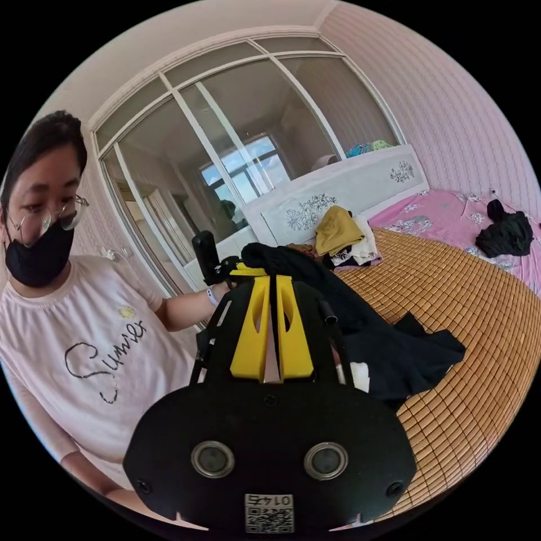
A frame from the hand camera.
Seen from the camera, which is farther off, point (384,279) or point (297,230)?
=> Point (297,230)
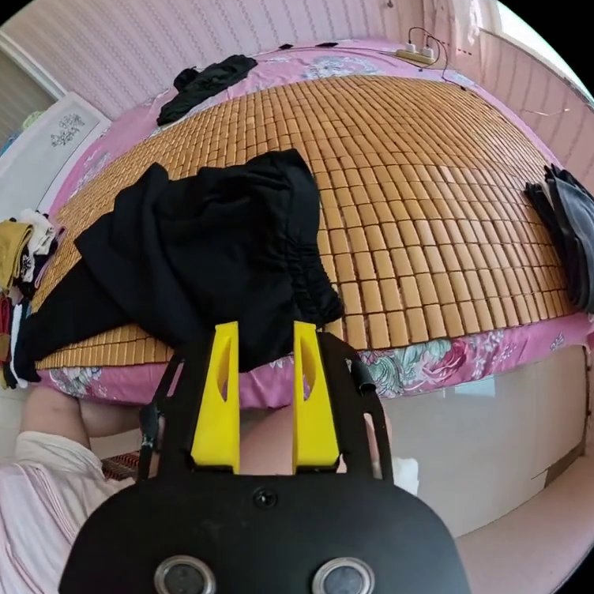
Seen from the camera, which is farther off, point (145,141) or point (465,301)?
=> Point (145,141)
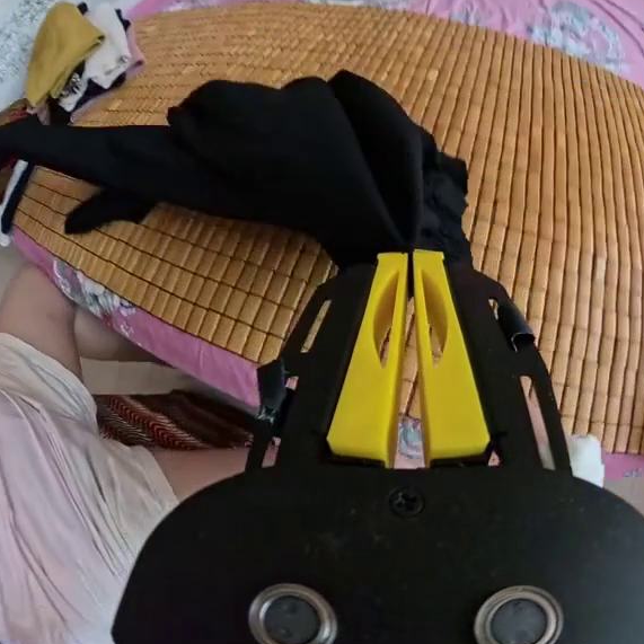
Seen from the camera, which is farther off, point (125,310) or point (562,261)?
=> Point (125,310)
